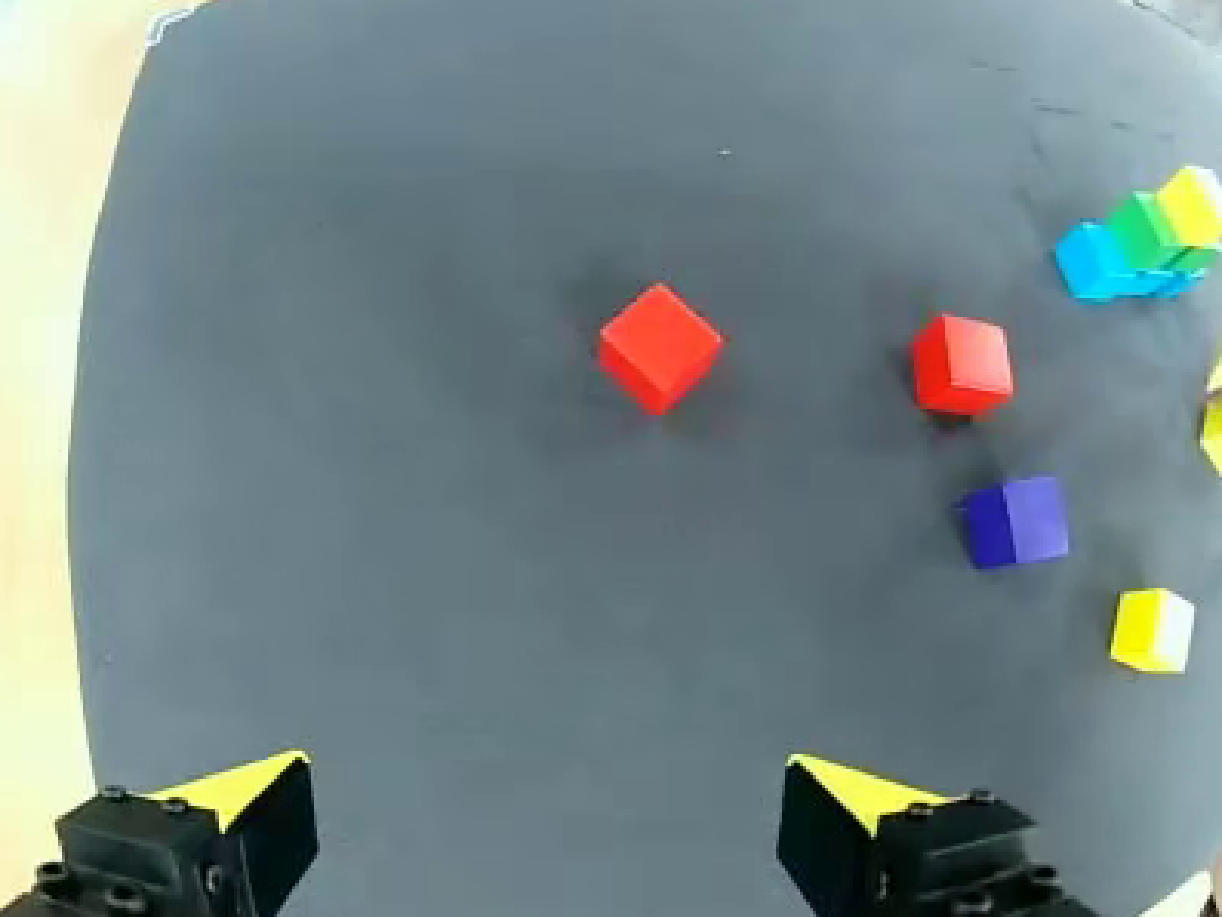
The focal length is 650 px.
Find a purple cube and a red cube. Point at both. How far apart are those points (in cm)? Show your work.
Purple cube: at (1017, 521), depth ≈ 18.9 cm
Red cube: at (654, 346), depth ≈ 20.9 cm
Gap across the image ≈ 14.6 cm
Depth gap = 20.9 - 18.9 = 2.0 cm
Straight-line distance = sqrt(gap across the image^2 + depth gap^2) = sqrt(14.6^2 + 2.0^2) = 14.7 cm
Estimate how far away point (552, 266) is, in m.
0.246
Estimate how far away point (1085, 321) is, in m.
0.227
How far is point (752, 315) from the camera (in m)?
0.238
